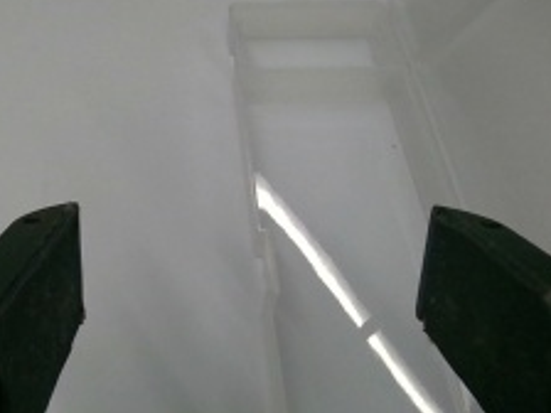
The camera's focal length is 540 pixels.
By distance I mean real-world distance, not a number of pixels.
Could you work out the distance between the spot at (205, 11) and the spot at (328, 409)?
7.6 inches
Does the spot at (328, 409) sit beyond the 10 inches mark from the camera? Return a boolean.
False
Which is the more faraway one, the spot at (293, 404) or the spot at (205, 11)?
The spot at (205, 11)
